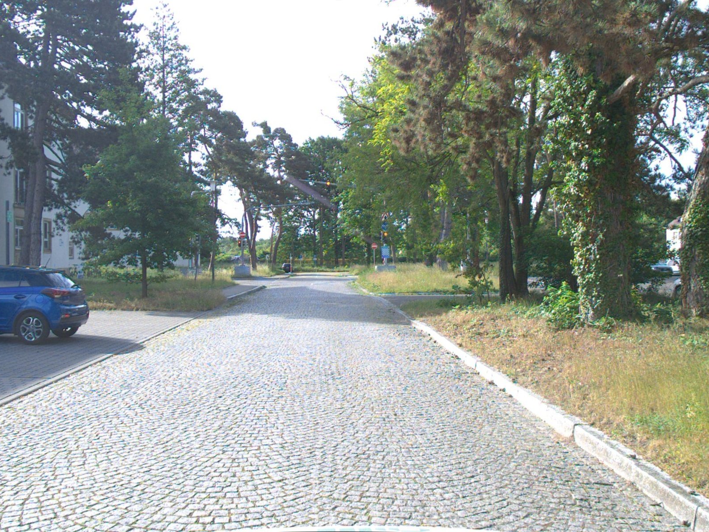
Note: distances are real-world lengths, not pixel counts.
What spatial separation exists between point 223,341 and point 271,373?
468 cm

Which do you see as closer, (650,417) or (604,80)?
(650,417)

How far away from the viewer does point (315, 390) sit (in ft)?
28.2

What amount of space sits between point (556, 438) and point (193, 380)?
4.90 metres

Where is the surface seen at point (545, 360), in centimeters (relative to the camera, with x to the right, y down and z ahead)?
(257, 121, 969)

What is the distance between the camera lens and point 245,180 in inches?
3040

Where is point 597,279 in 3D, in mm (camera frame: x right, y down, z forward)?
(3907, 214, 11649)

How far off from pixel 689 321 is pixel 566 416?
5.68m

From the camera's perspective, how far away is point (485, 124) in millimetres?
16133

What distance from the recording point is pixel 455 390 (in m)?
8.77

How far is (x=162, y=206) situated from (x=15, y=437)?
20.5 meters

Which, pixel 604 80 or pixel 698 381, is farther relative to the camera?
pixel 604 80

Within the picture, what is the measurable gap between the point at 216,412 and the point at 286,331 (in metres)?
8.59

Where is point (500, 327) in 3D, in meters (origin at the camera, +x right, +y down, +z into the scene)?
(2.81, 1.12, 13.88)

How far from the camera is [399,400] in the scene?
26.5 feet

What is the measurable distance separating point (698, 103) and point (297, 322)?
36.8ft

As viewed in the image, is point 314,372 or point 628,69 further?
point 314,372

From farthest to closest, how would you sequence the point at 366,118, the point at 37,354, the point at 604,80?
the point at 366,118
the point at 37,354
the point at 604,80

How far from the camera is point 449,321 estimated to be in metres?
15.3

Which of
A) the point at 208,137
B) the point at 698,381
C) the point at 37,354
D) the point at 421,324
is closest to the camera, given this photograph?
the point at 698,381

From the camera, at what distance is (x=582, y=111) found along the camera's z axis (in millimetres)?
11527

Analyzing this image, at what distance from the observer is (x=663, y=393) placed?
6.44 meters

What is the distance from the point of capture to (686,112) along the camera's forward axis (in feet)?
59.0
